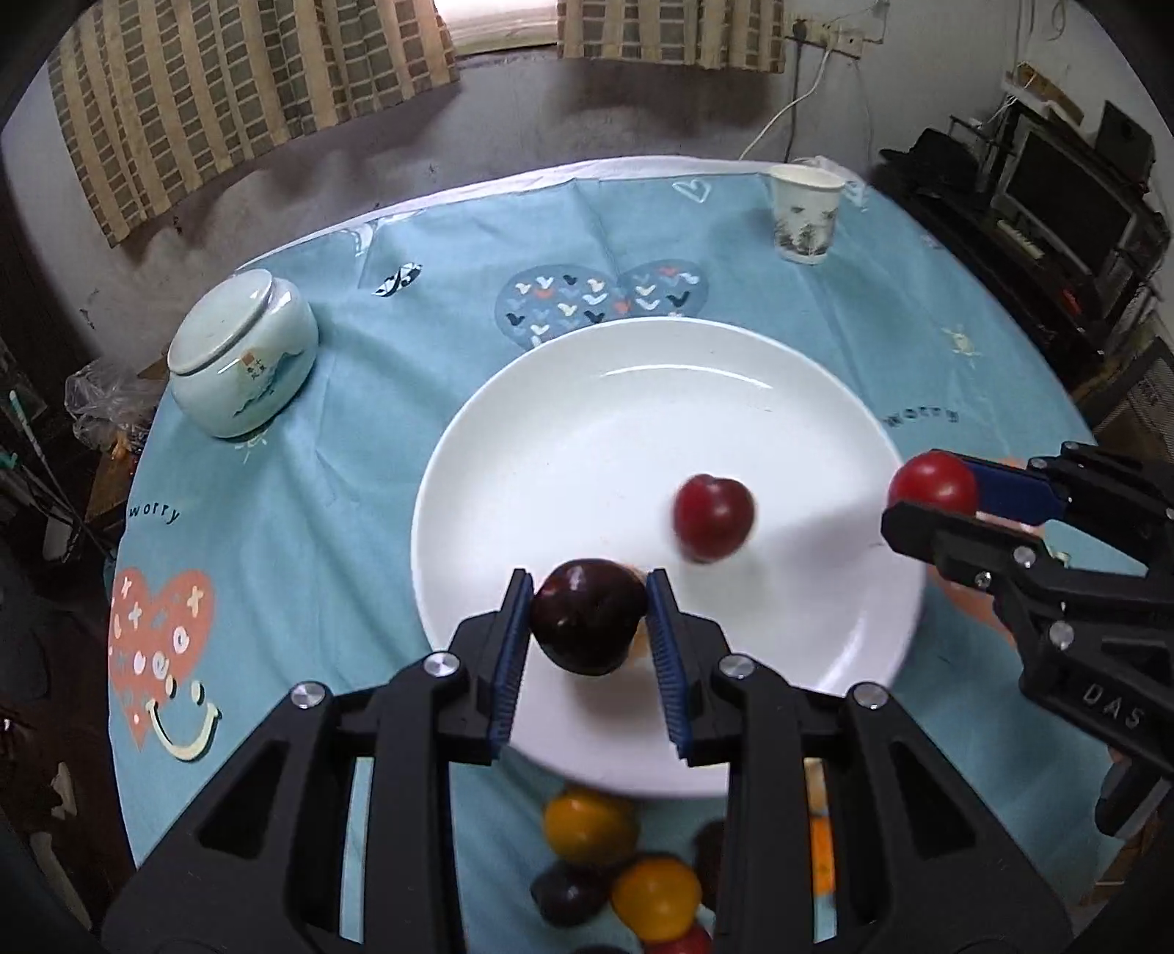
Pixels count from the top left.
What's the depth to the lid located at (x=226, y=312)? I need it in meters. approximately 0.234 m
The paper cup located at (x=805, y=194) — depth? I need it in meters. approximately 0.297 m
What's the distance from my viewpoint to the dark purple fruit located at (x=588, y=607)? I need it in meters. approximately 0.114 m
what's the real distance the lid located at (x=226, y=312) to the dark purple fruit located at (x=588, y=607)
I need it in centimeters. approximately 32.2 cm
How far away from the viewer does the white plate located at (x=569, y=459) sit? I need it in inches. approximately 9.9 in
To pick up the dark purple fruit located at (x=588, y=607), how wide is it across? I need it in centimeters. approximately 2.9 cm
